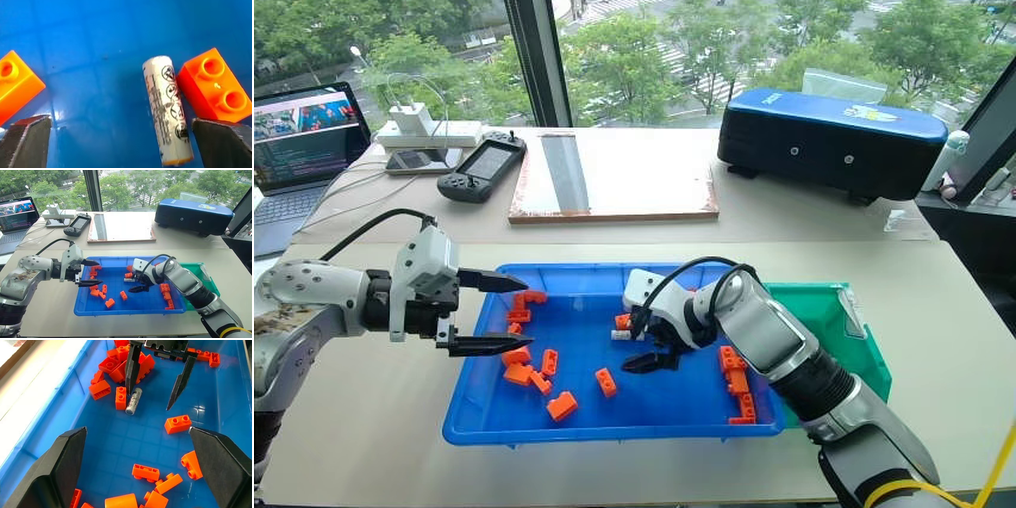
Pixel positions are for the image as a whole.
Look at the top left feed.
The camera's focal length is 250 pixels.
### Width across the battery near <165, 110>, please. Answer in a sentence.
The true width of the battery near <165, 110> is 0.5 inches.

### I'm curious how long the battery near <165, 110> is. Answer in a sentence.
The longest measurement of the battery near <165, 110> is around 1.9 inches.

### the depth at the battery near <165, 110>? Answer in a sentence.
The depth of the battery near <165, 110> is 4.2 inches.

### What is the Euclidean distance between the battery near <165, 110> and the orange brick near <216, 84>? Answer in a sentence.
Taking depth into account, the battery near <165, 110> and the orange brick near <216, 84> are 0.9 inches apart.

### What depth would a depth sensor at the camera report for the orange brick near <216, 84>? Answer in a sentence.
From where the picture was taken, the orange brick near <216, 84> is about 4.0 inches away.

